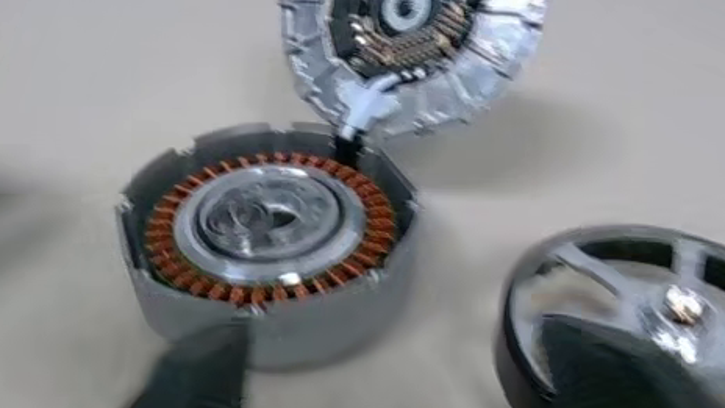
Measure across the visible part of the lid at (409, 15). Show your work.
Actual size ~ 9.0 cm
Endpoints: (283, 15), (542, 15)
Size in pixels = 542 - 283 = 259 px
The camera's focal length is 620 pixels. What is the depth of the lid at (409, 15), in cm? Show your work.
Distance = focal length * actual size / size in pixels = 620 * 9.0 / 259 = 21.5 cm
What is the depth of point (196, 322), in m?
0.169
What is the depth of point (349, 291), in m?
0.168
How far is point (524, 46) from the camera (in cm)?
19.3
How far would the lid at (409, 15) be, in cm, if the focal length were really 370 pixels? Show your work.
Distance = focal length * actual size / size in pixels = 370 * 9.0 / 259 = 12.9 cm
